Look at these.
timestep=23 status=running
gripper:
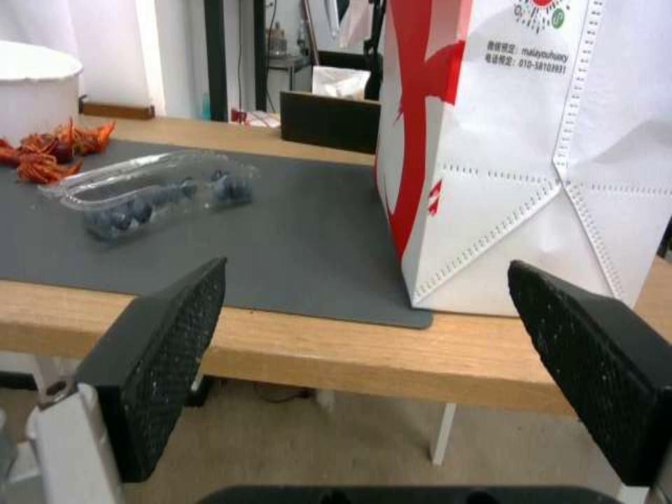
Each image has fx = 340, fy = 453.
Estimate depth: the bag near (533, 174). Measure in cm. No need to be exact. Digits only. 25
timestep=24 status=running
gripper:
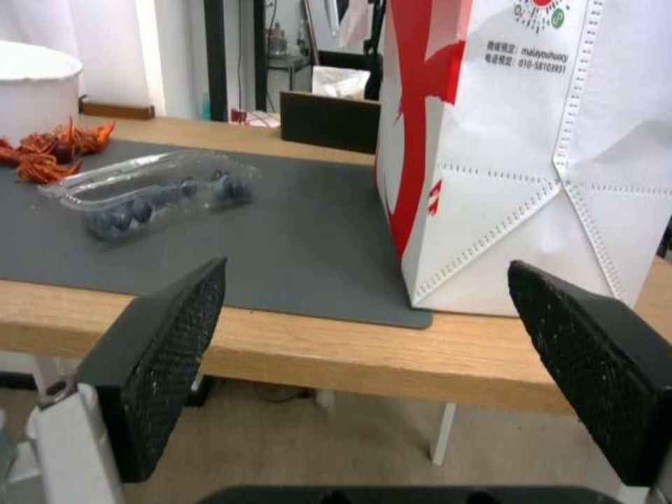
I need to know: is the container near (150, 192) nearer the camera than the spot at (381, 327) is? no
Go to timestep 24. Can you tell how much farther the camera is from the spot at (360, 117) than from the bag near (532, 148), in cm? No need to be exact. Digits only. 45
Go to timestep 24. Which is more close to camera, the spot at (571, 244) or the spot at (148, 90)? spot at (571, 244)
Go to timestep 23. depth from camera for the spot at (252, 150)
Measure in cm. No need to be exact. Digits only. 68
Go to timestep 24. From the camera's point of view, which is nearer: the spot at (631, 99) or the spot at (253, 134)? spot at (631, 99)
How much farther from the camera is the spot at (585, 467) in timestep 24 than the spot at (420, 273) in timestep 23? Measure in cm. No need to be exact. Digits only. 86
